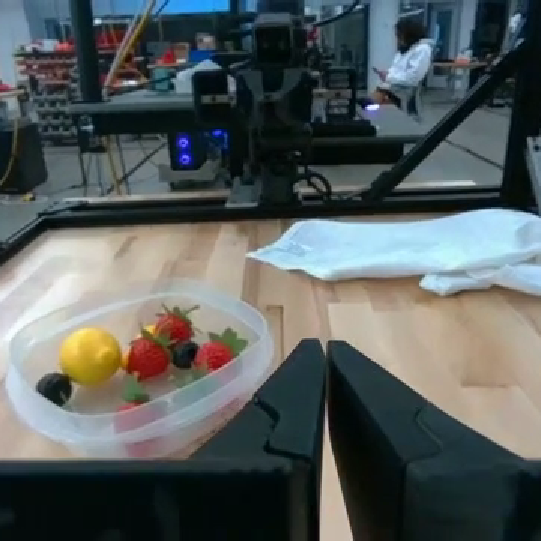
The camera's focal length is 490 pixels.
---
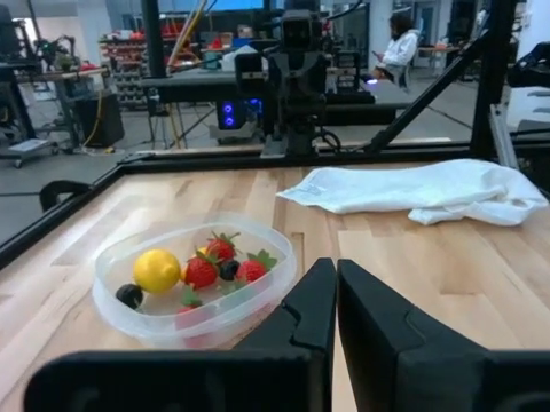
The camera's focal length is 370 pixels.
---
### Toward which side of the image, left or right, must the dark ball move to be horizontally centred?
right

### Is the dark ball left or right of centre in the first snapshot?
left

